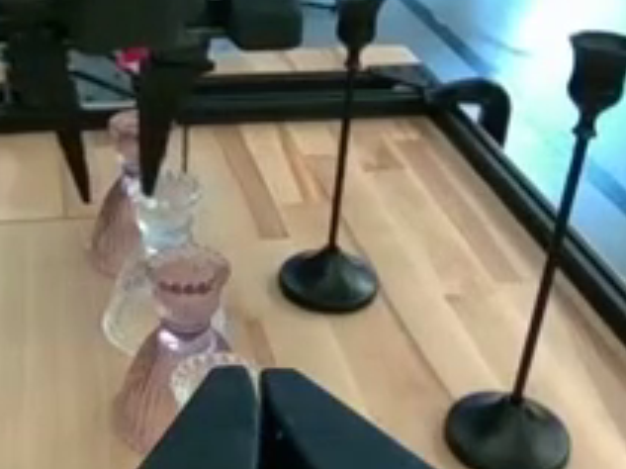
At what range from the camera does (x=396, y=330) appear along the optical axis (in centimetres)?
64.3

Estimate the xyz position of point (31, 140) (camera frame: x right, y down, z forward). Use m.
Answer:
(-0.250, -0.083, 0.832)

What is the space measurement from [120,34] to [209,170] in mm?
380

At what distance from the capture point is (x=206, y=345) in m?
0.45

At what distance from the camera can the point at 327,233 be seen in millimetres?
744

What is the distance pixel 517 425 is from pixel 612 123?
8.952 feet

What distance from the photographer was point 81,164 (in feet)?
1.56

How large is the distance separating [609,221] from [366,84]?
1765mm

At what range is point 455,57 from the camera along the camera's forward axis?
3383 mm

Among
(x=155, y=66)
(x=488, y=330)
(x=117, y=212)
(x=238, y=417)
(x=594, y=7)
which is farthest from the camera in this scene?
(x=594, y=7)

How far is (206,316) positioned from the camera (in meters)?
0.44

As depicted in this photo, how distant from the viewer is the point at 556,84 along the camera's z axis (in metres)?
3.24

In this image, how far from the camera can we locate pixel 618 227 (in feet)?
8.40

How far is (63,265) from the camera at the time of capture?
592 mm

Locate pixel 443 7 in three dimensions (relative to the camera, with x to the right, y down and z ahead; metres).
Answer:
(0.486, -0.875, 3.870)

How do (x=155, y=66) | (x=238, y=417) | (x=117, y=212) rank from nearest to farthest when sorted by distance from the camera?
(x=238, y=417) < (x=155, y=66) < (x=117, y=212)

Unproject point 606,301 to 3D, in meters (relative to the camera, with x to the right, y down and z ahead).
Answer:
(0.194, 0.046, 0.682)

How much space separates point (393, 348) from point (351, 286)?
0.06 meters

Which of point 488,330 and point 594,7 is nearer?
point 488,330

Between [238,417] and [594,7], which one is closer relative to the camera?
[238,417]

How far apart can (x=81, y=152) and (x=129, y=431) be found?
14.0cm

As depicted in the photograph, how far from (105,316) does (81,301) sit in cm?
2.2
